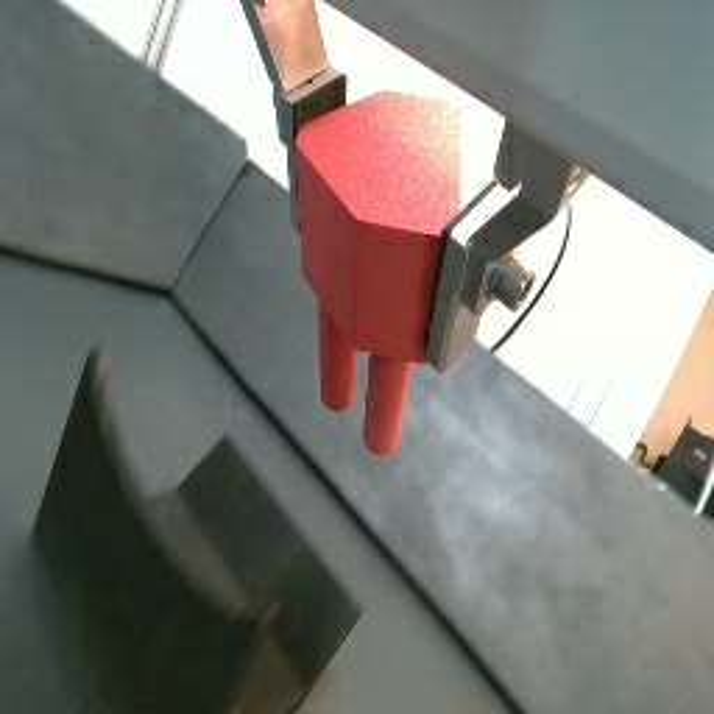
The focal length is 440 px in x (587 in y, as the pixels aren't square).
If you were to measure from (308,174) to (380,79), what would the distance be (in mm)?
636

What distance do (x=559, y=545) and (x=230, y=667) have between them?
11.89 inches

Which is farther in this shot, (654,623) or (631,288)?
(631,288)

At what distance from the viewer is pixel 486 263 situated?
103 millimetres

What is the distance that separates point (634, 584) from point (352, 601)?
247 millimetres

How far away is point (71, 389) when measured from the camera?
0.291 m

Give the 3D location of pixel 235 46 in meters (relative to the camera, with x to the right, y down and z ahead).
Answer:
(-0.211, -0.441, 0.811)

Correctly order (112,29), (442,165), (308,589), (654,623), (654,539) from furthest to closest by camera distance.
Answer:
(112,29) → (654,539) → (654,623) → (308,589) → (442,165)

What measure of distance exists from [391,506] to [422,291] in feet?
0.877

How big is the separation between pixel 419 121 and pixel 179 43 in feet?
3.081

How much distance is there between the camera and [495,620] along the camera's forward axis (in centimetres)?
32.4

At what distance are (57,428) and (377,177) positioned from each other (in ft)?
0.772

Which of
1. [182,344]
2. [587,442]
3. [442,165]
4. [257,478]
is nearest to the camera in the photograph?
[442,165]

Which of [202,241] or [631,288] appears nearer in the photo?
[631,288]

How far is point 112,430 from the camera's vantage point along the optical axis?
0.179 meters

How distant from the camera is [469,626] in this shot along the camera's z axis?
0.322 meters

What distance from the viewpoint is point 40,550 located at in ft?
0.639

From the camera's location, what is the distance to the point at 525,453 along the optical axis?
15.49 inches

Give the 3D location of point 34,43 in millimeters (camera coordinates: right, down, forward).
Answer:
(-292, -222, 404)

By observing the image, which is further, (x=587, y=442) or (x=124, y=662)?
(x=587, y=442)

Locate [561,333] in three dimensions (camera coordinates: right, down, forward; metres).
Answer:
(0.251, -0.024, 0.511)

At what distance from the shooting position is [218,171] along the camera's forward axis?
59.2cm

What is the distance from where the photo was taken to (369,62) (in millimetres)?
697
